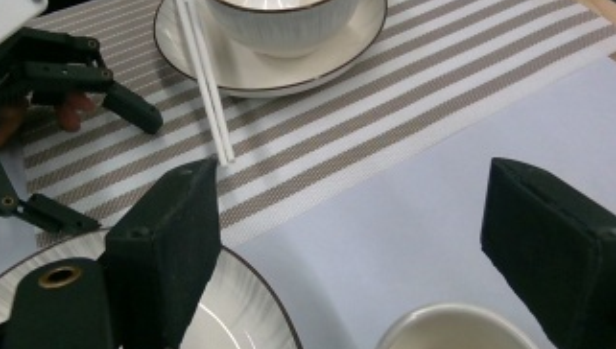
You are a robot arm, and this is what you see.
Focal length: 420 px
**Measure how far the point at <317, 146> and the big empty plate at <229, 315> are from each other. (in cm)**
Around 12.3 cm.

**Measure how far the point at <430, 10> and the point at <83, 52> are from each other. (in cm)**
Around 27.0 cm.

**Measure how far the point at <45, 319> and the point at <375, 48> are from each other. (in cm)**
Around 31.0 cm.

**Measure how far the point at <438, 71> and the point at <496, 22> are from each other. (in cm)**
Around 7.9 cm.

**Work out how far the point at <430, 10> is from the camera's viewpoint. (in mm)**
I'd estimate 349 mm.

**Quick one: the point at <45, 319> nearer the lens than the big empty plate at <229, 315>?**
Yes

